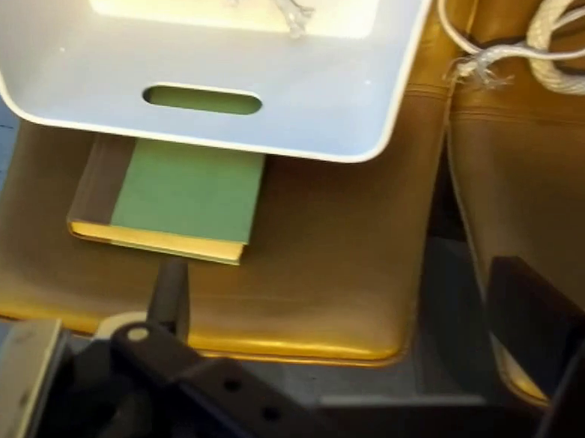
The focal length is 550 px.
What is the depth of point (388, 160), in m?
0.492
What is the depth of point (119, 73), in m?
0.472
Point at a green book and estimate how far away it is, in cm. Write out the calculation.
Position in the image: (167, 195)
Opposite edges: (80, 180), (254, 210)
Size in the image = √((254 − 80)² + (210 − 180)²) = 177 px
True size ≈ 14.6 cm
Distance from the camera = focal length × true size / size in the image = 550 × 14.6 / 177 = 45.4 cm
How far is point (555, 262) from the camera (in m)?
0.452
